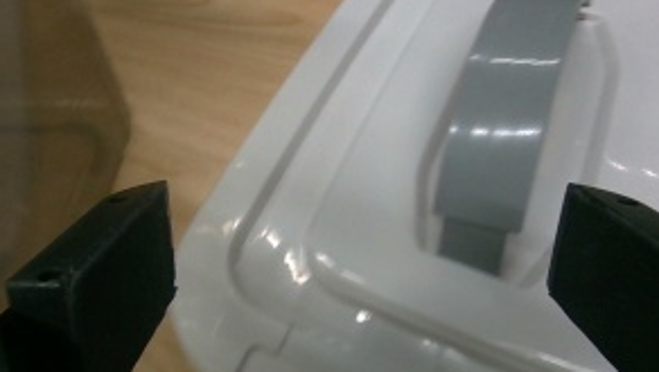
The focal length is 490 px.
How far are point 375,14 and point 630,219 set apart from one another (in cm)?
17.0

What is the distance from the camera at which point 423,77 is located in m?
0.20

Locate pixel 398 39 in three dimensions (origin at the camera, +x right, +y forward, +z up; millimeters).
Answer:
(29, 212, 63)

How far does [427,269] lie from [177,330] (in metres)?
0.08

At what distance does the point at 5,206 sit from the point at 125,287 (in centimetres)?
13.9

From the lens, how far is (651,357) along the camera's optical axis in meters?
0.07

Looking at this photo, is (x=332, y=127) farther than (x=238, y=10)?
No

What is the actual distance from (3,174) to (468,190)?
0.564 feet

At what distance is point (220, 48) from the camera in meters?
0.22

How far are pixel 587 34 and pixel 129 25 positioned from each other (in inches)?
8.05

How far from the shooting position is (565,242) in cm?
8.7

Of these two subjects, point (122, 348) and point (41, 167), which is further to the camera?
point (41, 167)

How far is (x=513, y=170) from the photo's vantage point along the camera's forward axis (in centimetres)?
13.9

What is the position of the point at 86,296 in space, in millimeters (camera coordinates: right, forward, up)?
(-31, 61, -14)

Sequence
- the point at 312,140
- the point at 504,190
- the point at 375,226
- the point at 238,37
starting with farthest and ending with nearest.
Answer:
the point at 238,37 → the point at 312,140 → the point at 375,226 → the point at 504,190

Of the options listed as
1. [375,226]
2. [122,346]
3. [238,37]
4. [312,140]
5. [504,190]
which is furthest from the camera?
[238,37]

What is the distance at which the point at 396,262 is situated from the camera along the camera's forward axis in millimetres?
155

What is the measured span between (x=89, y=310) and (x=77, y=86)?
178 mm

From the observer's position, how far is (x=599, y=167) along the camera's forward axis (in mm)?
169

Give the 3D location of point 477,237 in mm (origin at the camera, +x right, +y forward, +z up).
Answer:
(47, 157, -16)

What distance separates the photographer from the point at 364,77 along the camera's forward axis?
0.20 m

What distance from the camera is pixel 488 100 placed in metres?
0.14

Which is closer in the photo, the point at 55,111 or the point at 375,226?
the point at 375,226
